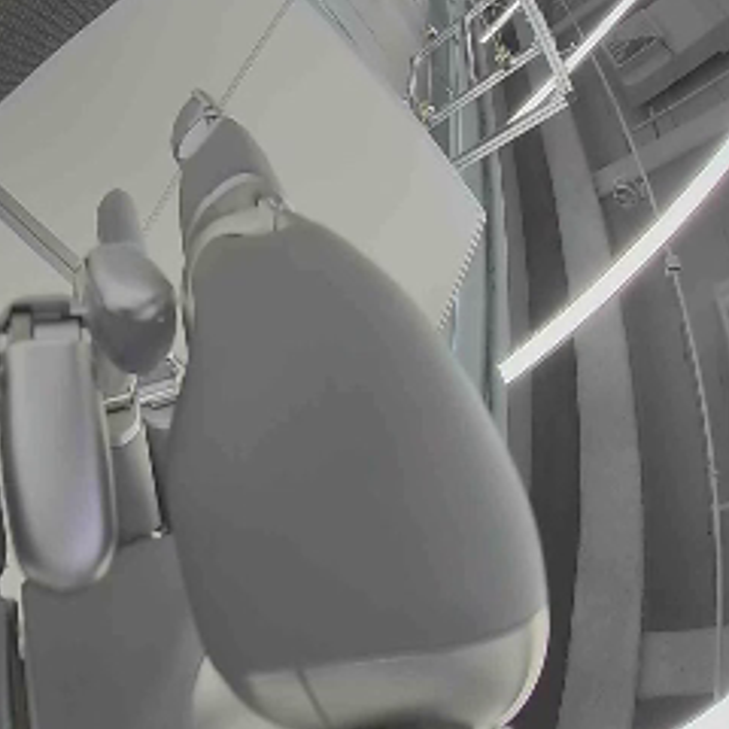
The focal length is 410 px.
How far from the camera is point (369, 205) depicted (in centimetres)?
125.9

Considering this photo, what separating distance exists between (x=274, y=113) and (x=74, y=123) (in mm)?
550

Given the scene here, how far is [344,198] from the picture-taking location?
47.38 inches

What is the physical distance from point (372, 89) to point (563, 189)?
224.9 centimetres

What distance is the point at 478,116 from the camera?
316.9cm

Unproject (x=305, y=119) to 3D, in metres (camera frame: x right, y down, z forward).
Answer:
(-0.149, -0.561, 1.084)

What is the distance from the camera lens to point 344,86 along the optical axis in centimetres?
114.0

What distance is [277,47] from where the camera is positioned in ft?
3.263

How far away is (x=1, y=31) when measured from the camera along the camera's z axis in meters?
0.149

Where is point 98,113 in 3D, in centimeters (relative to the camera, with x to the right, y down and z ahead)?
(-63.9, -49.8, 77.5)

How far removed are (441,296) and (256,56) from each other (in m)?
0.917

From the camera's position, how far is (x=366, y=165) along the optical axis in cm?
123.0

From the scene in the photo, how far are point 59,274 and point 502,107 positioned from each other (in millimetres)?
3422

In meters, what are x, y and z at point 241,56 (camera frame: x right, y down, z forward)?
(-0.309, -0.686, 0.960)

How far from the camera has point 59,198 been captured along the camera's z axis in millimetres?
762

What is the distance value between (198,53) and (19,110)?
0.499m

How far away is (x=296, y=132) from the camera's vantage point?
1.073 m
